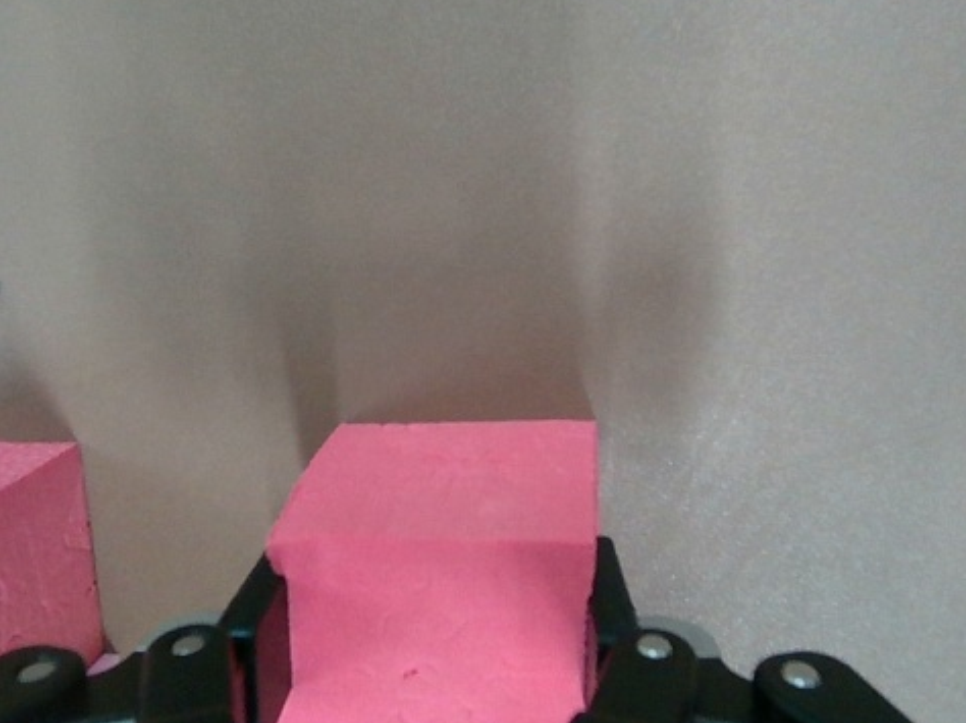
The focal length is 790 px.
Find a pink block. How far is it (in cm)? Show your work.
Location: (433, 546)
Opposite edges: (290, 603), (585, 603)
Span in pixels = 585 - 290 = 295 px
True span ≈ 5.1 cm
Depth = focal length · true span / span in pixels = 790 · 5.1 / 295 = 13.7 cm
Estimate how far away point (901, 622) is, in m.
0.183
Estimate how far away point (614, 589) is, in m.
0.135
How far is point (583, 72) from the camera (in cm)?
17.0
